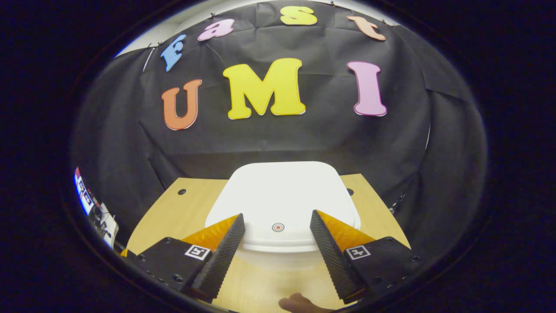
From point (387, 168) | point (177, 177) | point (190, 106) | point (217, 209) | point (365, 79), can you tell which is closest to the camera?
point (217, 209)

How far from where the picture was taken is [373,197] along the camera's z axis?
50.8 cm

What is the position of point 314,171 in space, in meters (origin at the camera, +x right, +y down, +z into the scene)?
(0.068, 0.023, 0.262)

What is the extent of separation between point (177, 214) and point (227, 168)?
39.1cm

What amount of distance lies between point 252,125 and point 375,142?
0.612 meters

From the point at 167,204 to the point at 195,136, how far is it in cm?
45.1

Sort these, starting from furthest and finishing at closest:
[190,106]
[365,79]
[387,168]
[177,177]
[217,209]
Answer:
[177,177], [387,168], [190,106], [365,79], [217,209]

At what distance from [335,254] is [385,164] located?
776 mm

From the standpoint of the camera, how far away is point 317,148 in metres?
0.626

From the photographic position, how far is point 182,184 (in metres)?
0.694

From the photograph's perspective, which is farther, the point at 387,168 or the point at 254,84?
the point at 387,168

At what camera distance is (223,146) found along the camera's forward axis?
657 mm

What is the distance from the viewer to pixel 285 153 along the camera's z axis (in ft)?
2.134

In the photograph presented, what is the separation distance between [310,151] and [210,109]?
54.0 centimetres

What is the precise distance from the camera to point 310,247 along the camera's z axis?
127 millimetres

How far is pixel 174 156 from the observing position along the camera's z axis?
0.696 metres

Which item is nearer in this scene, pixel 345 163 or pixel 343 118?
pixel 343 118

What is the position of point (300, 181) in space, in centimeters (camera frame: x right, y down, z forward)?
(3.7, 4.0, 23.9)

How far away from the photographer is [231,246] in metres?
0.098

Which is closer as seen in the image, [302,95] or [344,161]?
[302,95]

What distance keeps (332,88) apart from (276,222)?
58.4cm

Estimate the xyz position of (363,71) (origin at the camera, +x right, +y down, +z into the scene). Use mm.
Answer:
(368, -448, 394)

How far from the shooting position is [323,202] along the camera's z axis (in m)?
0.186
